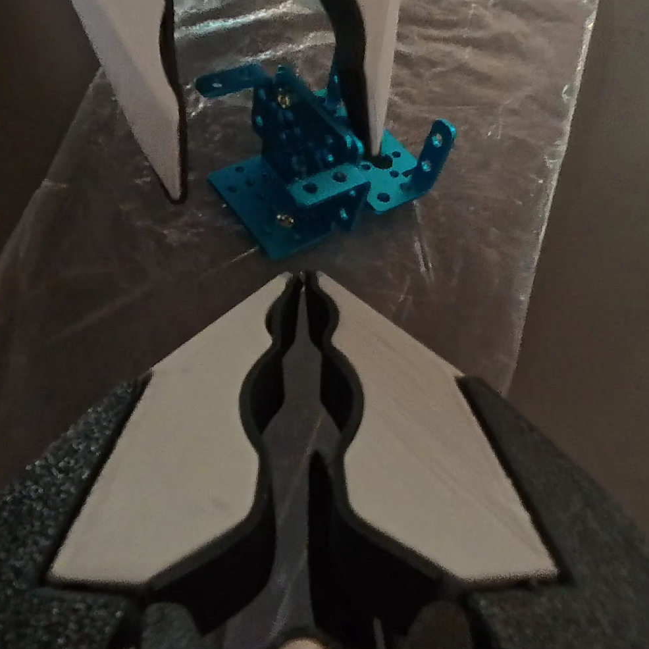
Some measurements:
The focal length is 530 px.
* **3D distance between the spot at (x=197, y=423) and the spot at (x=486, y=10) (centimeters):** 21
* **distance to the spot at (x=194, y=39) minus distance to the spot at (x=197, y=423) (centimeters):** 13
* **distance from camera to the spot at (x=486, y=10) (centimeters):** 21
* **the spot at (x=358, y=501) observed depth (centimeters):** 7
